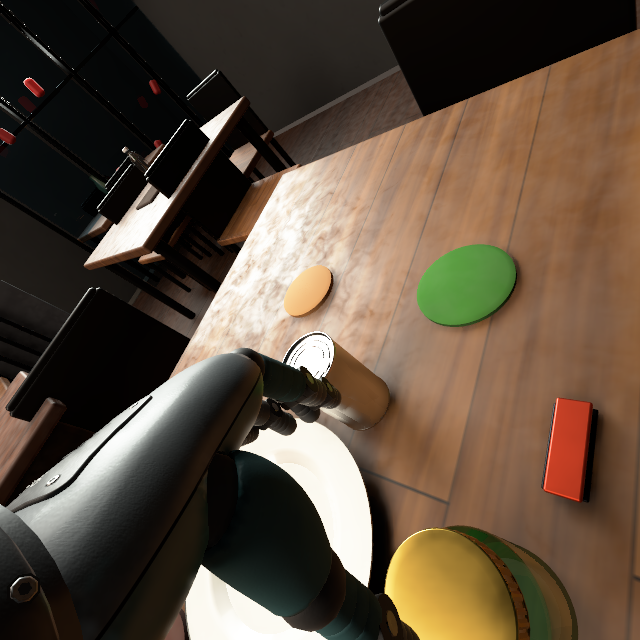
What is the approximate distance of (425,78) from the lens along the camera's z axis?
0.806 metres

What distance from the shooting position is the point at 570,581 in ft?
0.792

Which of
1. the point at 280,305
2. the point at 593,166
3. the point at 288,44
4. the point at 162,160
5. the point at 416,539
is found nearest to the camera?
the point at 416,539

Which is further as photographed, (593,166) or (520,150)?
(520,150)

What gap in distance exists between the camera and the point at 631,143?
0.380 meters

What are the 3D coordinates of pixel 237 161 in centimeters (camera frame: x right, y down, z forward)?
(-55.7, -107.1, 241.7)

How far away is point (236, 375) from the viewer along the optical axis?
119 mm

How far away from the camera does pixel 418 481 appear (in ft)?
1.099

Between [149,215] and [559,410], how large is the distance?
74.09 inches

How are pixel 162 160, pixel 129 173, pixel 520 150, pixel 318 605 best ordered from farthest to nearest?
pixel 129 173 > pixel 162 160 > pixel 520 150 > pixel 318 605

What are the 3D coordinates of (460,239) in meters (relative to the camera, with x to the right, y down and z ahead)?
(0.179, -0.103, 0.456)

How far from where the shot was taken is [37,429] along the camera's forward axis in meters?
0.895

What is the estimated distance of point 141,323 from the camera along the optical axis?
113.5 cm

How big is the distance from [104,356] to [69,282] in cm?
301.8

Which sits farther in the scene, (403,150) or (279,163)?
(279,163)

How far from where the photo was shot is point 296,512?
95 millimetres

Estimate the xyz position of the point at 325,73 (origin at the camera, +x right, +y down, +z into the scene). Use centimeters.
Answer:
(4.6, -208.3, 302.3)

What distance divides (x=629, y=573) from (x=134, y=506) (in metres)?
0.308

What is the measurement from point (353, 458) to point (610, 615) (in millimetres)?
210

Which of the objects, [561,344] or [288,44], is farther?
[288,44]

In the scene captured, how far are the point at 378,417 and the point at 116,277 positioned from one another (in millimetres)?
4049

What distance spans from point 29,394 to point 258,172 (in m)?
2.236

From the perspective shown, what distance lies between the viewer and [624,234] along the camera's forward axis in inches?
13.24
